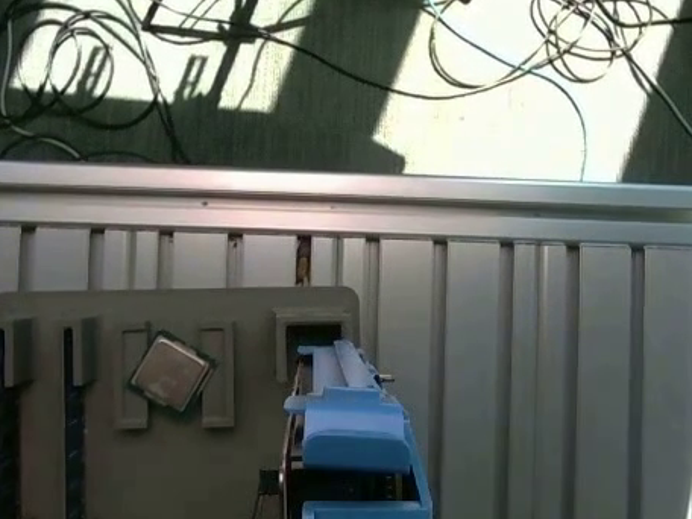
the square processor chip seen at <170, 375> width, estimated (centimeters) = 3.4
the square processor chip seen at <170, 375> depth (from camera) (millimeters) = 324
